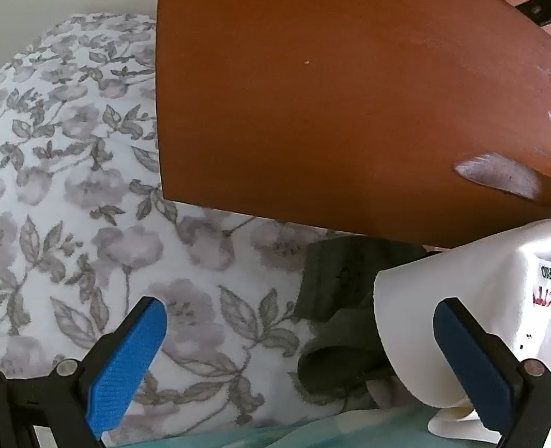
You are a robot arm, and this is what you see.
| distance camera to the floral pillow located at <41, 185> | 28.1 cm |
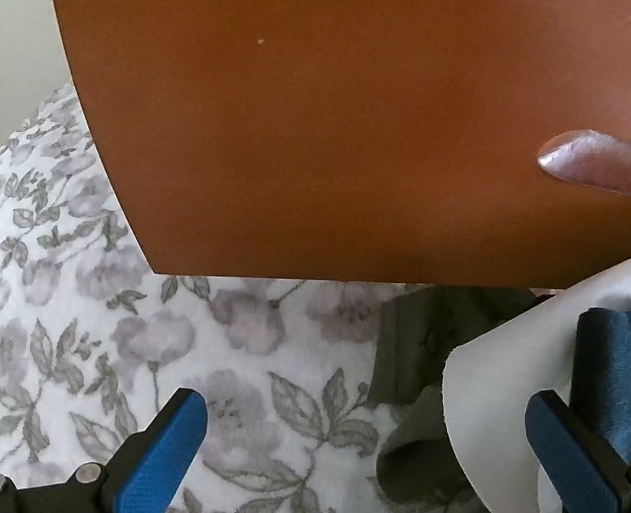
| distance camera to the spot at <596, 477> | 5.3 cm |
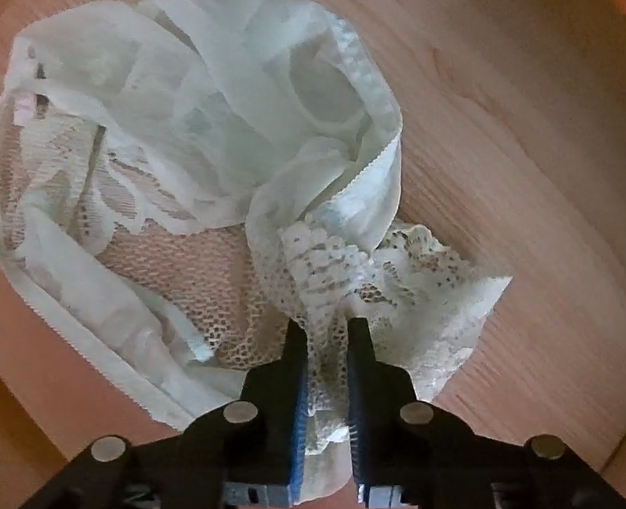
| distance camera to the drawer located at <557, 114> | 13.7 cm |
